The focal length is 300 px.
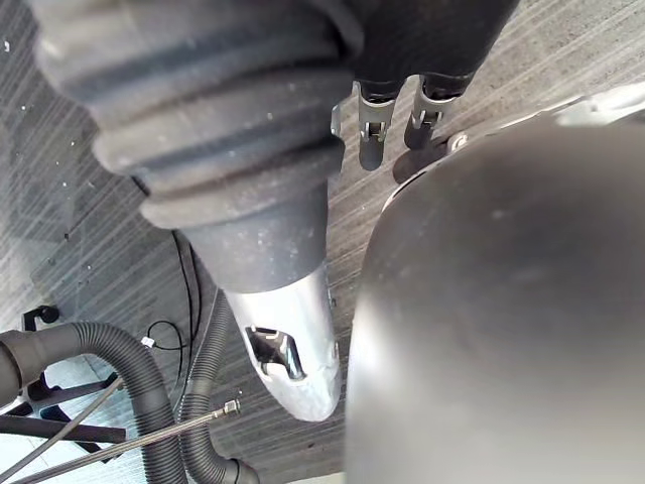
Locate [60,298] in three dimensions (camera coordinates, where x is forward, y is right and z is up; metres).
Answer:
(0.944, -0.790, -0.138)

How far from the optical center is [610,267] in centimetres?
5.2

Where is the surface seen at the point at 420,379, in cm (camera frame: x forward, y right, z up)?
(5.8, 2.0, -2.4)

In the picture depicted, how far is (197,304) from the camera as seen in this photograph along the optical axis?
2.626 feet

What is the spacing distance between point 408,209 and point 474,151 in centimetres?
2.8

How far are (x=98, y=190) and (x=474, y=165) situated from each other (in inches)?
38.67

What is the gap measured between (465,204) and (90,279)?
3.535 feet

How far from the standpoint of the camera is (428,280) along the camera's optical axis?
2.91 inches

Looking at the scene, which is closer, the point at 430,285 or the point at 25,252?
the point at 430,285

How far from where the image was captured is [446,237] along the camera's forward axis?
0.08 m

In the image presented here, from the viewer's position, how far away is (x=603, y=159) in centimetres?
6.9

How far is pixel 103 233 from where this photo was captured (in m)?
0.85

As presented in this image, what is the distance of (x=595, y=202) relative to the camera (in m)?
0.06

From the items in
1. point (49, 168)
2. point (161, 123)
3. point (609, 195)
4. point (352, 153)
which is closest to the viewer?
point (161, 123)

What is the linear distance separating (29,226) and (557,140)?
1264mm

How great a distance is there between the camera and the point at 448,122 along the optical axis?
539mm

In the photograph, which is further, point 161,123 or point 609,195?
point 609,195

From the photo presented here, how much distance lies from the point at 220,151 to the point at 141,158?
0.01 meters

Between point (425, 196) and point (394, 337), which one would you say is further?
point (425, 196)

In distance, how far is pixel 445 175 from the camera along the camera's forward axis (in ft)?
0.32

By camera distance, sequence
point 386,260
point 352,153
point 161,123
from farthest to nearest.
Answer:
point 352,153
point 386,260
point 161,123

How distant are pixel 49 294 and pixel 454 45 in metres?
1.25

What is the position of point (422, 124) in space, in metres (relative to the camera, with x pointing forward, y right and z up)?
(0.183, 0.066, 0.079)
